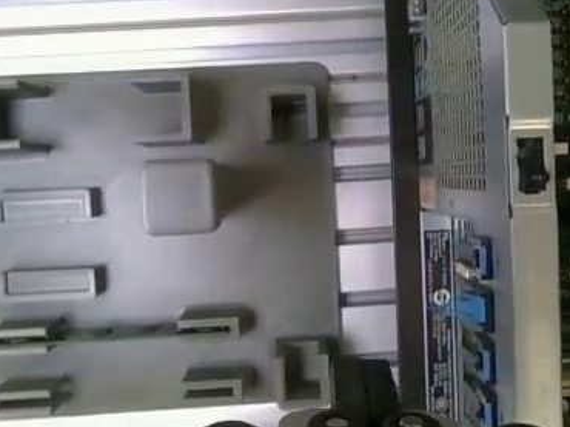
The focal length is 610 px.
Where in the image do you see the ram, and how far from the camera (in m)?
(114, 332), 0.373 m

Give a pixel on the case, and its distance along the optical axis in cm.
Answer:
[516,90], 20.6 cm

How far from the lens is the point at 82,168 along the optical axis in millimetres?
371

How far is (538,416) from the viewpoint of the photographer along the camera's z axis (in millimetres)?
211

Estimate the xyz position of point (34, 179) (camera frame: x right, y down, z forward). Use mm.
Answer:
(-150, -21, 371)

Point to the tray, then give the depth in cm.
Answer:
(285, 213), 37.4 cm

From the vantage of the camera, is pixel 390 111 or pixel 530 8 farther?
pixel 390 111

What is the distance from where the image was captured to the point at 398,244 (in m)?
0.365

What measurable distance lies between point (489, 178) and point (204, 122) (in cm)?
19.2

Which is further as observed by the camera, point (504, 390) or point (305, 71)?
point (305, 71)

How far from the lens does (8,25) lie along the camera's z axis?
378 millimetres

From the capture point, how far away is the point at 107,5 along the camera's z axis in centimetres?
37.6

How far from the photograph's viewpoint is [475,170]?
248 millimetres

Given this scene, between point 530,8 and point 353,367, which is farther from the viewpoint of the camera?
point 530,8

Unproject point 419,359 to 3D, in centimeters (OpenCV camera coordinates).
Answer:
(8.2, 8.8, 36.7)

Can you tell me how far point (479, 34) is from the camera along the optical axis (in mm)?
231

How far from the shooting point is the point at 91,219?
0.372 m

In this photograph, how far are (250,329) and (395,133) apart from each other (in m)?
0.148

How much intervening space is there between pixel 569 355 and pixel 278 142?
21.6 cm

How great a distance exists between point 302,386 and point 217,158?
5.67 inches
